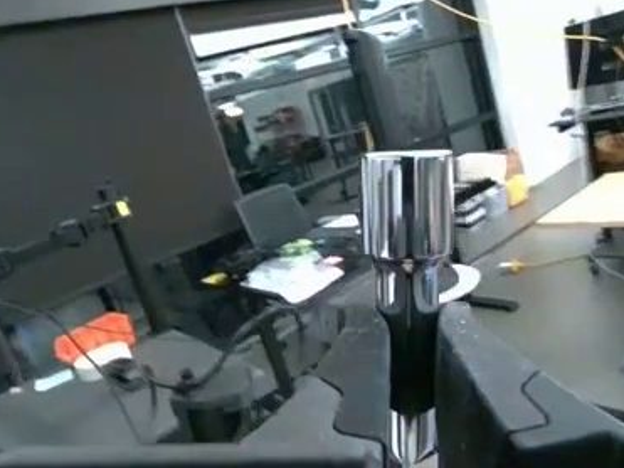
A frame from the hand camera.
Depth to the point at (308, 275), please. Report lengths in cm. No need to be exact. approx. 236 centimeters
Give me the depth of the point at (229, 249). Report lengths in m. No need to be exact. approx. 3.71 meters
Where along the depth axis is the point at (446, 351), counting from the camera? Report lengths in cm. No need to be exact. approx. 8 centimeters
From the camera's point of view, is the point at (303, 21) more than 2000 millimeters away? yes
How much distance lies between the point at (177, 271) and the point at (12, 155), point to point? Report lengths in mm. approx. 1127 millimeters
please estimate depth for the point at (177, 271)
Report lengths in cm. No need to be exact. approx. 356 centimeters
